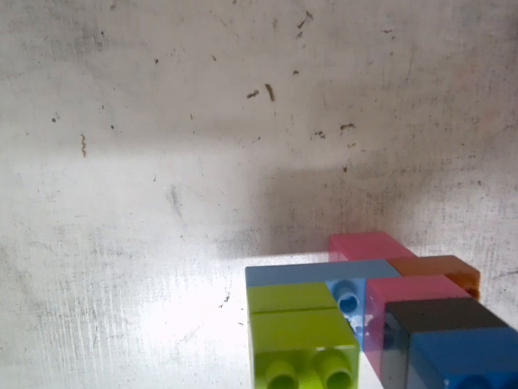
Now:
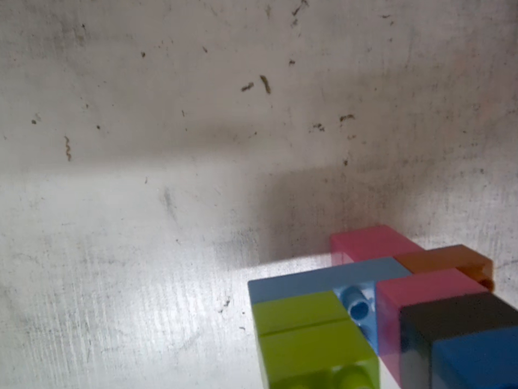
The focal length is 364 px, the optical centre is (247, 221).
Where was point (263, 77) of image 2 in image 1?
[268, 86]
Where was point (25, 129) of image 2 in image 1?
[46, 126]
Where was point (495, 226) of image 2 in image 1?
[492, 237]
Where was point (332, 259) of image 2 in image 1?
[327, 257]
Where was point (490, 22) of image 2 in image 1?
[490, 39]
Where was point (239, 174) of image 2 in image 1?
[242, 176]
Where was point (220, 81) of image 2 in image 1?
[227, 88]
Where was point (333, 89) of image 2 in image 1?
[334, 99]
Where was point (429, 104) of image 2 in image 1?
[428, 116]
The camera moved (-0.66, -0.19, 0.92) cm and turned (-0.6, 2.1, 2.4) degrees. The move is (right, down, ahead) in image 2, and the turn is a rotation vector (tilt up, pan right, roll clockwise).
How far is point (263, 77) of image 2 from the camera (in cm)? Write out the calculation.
Match in image 1: (268, 86)
Lens distortion: small, but non-square pixels can throw off triangulation
Depth by eye ≈ 17.2 cm
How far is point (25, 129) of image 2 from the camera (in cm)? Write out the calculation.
Match in image 1: (46, 126)
Lens distortion: small, but non-square pixels can throw off triangulation
Depth by eye ≈ 16.8 cm
